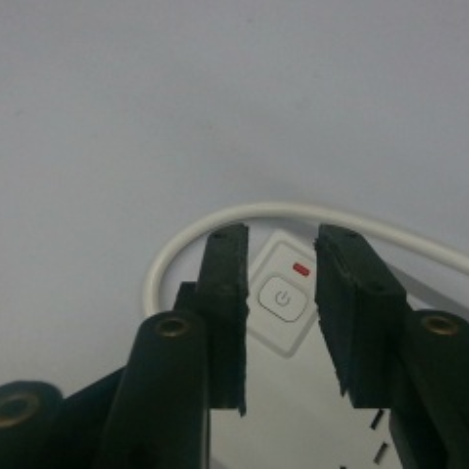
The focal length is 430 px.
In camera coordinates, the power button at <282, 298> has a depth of 6in.
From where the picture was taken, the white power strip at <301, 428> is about 6in away.
